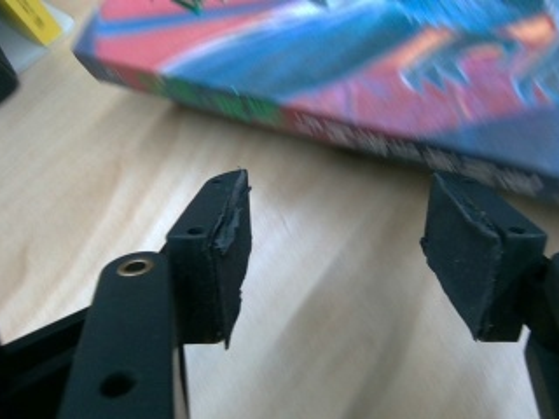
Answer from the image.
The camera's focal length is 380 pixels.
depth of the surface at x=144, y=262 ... 75 millimeters.
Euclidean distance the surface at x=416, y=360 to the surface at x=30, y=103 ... 214 millimeters.
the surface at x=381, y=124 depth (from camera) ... 100 millimeters.
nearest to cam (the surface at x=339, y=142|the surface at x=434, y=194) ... The surface at x=434, y=194.
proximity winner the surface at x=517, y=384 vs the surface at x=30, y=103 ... The surface at x=517, y=384.
